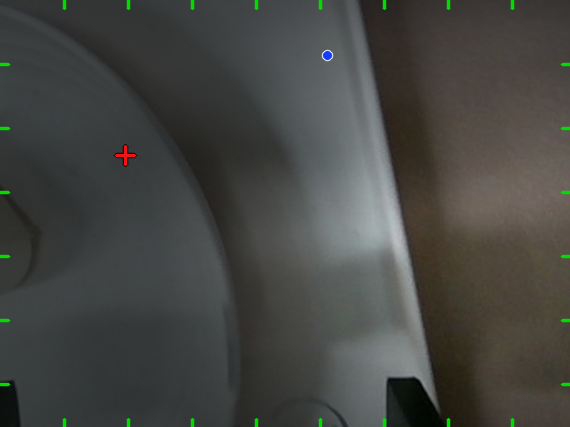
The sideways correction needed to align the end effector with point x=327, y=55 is three centimetres right.
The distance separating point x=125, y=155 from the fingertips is eight centimetres.
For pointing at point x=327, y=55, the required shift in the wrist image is up.
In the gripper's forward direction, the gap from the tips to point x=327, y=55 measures two centimetres.
